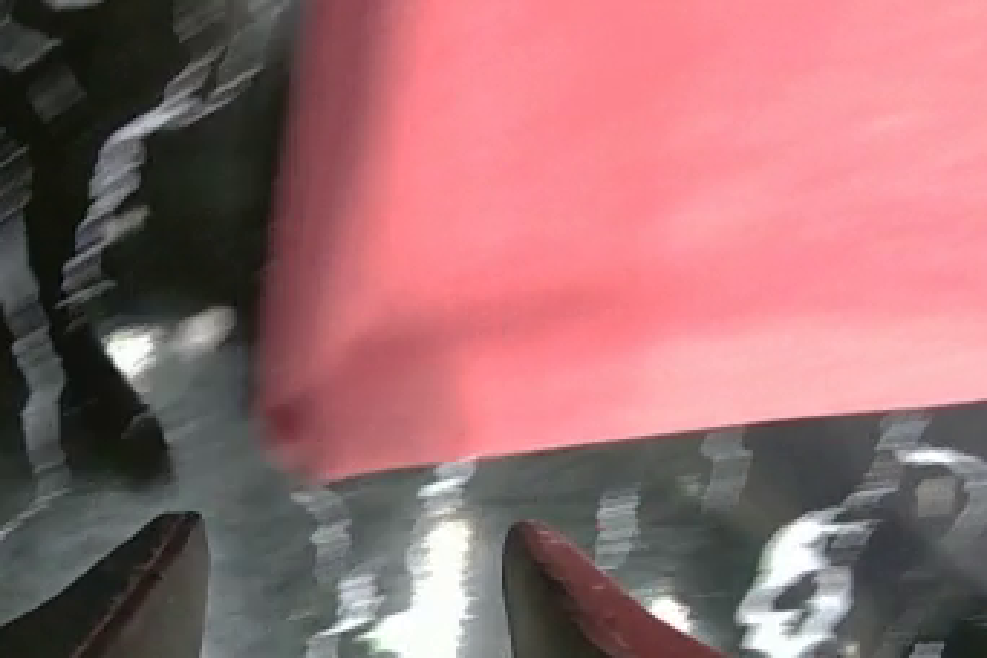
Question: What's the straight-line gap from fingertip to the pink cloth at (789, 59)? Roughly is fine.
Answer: About 0.09m straight-line.

